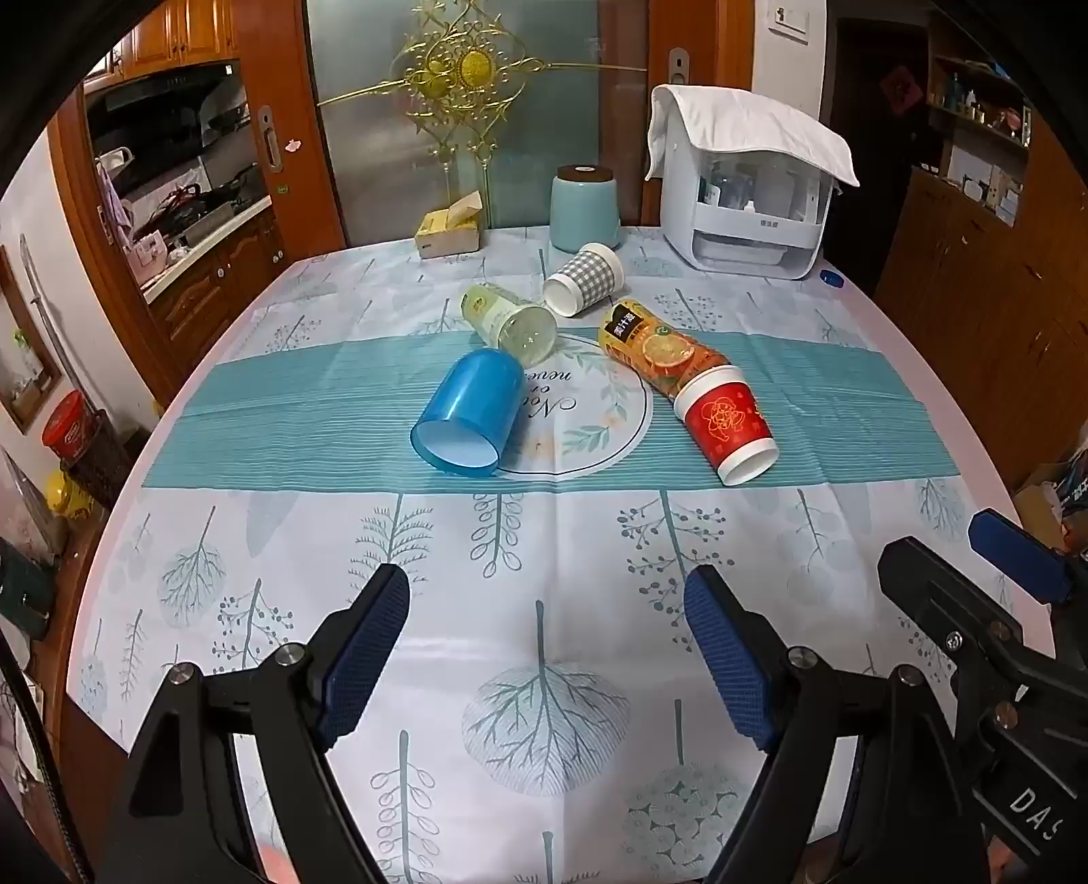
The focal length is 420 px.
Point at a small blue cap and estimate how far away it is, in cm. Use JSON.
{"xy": [831, 278], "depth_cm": 57.5}
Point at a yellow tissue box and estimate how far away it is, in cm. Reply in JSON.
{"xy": [451, 228], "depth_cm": 58.6}
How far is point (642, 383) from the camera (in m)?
0.40
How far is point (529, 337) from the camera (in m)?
0.40
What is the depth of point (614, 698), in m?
0.22
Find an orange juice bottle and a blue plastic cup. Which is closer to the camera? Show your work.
Orange juice bottle: at (657, 351), depth: about 35.1 cm
Blue plastic cup: at (470, 414), depth: about 29.7 cm
Depths: 29.7 < 35.1
Closer: blue plastic cup
